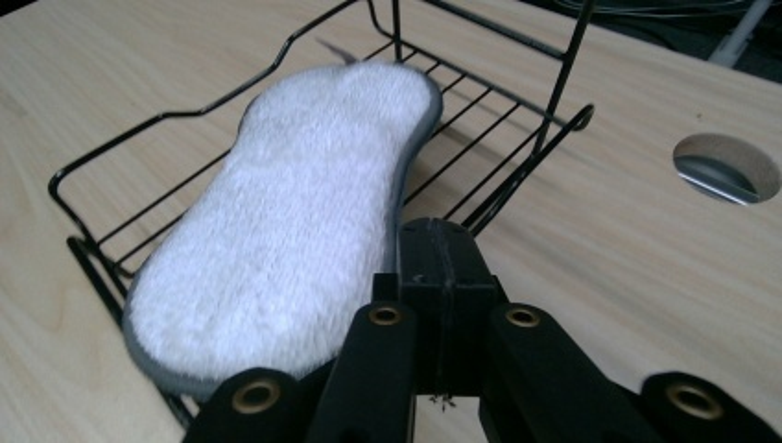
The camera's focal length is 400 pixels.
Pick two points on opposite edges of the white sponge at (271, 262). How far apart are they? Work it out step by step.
Actual size ≈ 15.2 cm
Edge pixels: (185, 392), (402, 66)
Apparent size = √((402 - 185)² + (392 - 66)²) = 392 px
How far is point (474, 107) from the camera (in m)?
0.25
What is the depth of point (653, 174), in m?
0.21
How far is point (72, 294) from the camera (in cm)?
20.0
